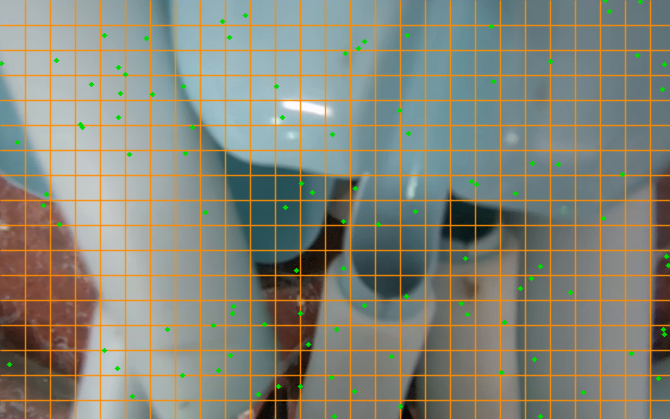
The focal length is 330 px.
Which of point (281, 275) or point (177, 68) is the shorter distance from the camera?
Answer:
point (177, 68)
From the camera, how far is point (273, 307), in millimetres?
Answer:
about 90 millimetres
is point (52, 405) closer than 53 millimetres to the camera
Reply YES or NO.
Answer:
NO
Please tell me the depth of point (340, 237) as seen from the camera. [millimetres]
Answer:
about 80 millimetres
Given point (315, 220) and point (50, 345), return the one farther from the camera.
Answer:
point (50, 345)
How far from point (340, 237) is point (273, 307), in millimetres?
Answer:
about 28 millimetres
